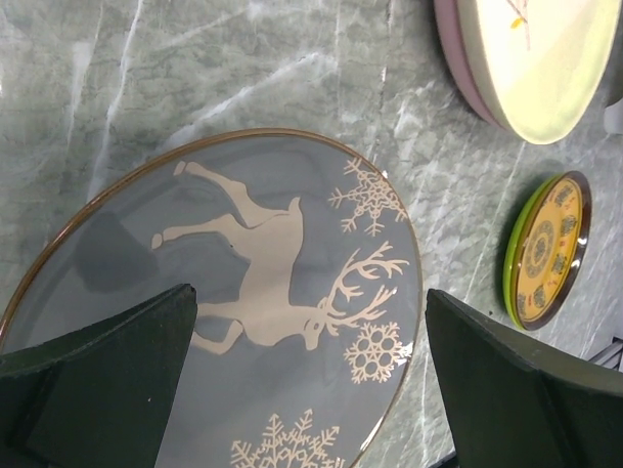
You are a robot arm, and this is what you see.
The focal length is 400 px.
**Checking alignment with the small yellow-patterned plate at (553, 238): does the arm go left or right? Answer in JSON.**
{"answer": "right"}

**How far in front of the tool tip does the small yellow-patterned plate at (553, 238) sit along the gripper's pointing direction, ignoring sideways offset (meters)? No need to be exact. Answer in JSON.**
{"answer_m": 0.18}

